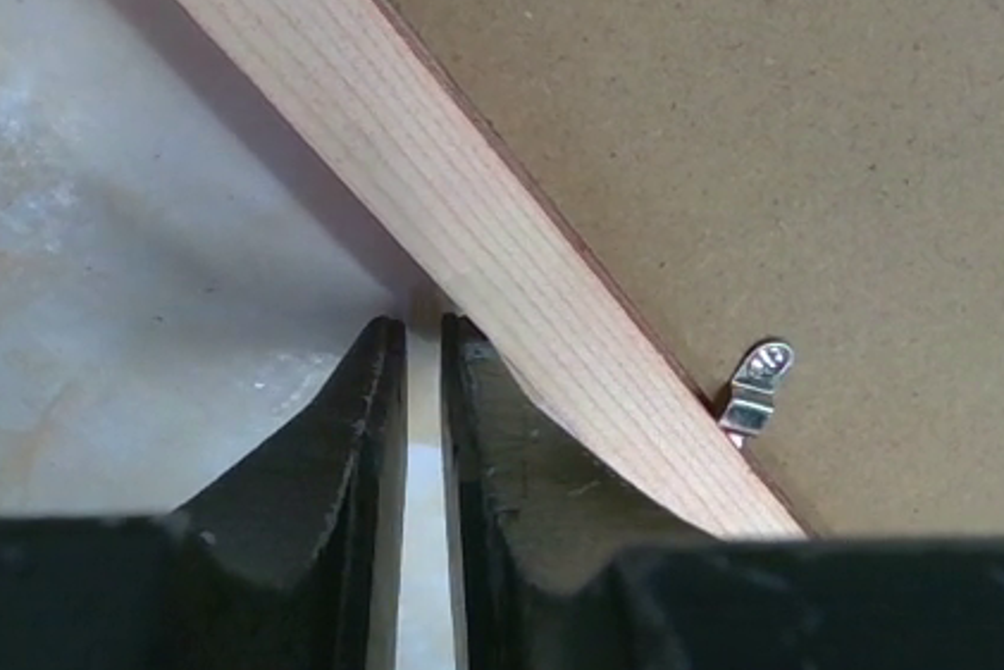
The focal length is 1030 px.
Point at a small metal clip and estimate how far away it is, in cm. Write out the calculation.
Pixel: (769, 358)
Edges: (732, 441), (775, 340)
Apparent size = √((775 - 732)² + (441 - 340)²) = 110 px
True size ≈ 1.8 cm
Depth = focal length · true size / apparent size = 1030 · 1.8 / 110 = 16.9 cm
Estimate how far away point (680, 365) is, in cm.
16.0
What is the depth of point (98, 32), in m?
0.125
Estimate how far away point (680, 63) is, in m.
0.139
